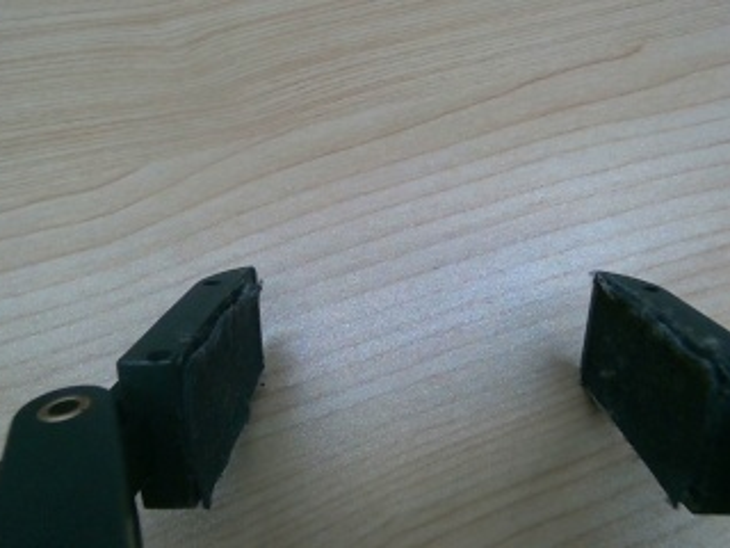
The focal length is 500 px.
Query: If I'm looking through this camera, how far away is the spot at pixel (605, 377)?
Result: ~3.5 inches.
Query: how far away is the spot at pixel (612, 444) from the camera in this shot
Result: ~4.1 inches.
Query: How far away from the viewer does the spot at pixel (534, 135) sit?
Result: ~5.7 inches.
Query: Tell me how much more distant the spot at pixel (249, 74) is than the spot at pixel (461, 439).
Result: ~2.0 inches.
Query: In this picture, how far from the camera is the spot at pixel (398, 236)?
Result: ~5.1 inches.
Query: the camera and the spot at pixel (112, 398) more than 3.7 inches apart? True or false?
Result: False.
